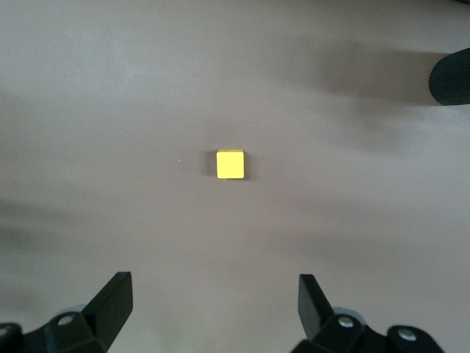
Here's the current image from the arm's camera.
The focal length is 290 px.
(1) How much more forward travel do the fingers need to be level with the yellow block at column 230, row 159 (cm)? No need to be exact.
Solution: 37 cm
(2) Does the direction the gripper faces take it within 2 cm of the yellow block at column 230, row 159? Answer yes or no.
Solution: no
